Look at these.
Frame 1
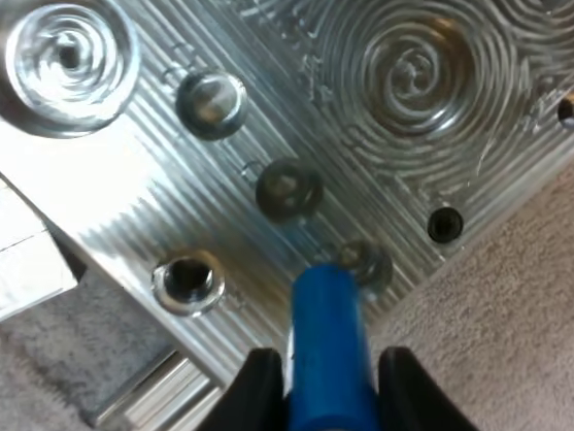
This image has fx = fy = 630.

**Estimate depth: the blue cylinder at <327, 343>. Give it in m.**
Approximately 0.114 m.

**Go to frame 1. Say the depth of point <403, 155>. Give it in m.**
Point <403, 155> sits about 0.170 m away.

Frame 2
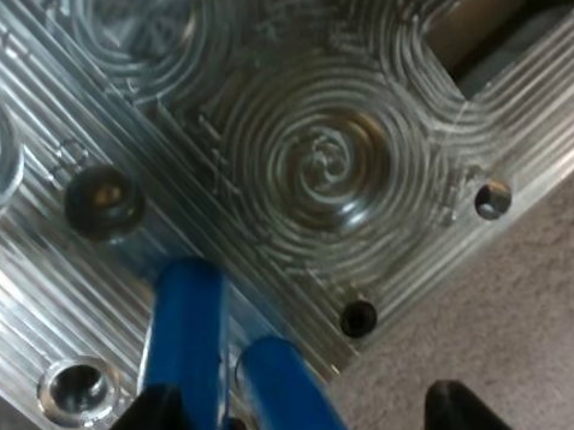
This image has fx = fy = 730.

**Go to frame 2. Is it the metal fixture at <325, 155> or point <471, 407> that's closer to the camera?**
Point <471, 407>, by the look of it.

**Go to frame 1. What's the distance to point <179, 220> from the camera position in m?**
The depth is 0.167 m.

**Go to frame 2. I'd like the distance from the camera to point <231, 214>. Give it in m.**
Roughly 0.176 m from the viewpoint.

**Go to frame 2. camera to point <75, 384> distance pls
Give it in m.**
Maybe 0.177 m.

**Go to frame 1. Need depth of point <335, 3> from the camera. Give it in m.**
That's 0.160 m.

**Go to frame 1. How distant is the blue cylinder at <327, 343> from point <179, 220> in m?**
I get 0.068 m.

